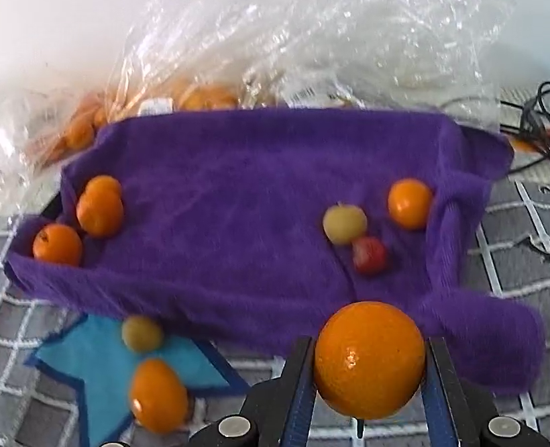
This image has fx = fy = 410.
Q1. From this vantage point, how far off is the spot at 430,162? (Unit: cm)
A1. ~30.0 cm

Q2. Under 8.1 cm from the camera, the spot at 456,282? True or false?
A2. False

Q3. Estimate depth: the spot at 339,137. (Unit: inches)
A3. ~13.5 in

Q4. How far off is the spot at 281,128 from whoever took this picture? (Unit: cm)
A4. ~36.1 cm

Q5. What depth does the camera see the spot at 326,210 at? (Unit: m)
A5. ~0.292 m

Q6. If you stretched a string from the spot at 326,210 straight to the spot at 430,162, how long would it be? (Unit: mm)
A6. ~91 mm

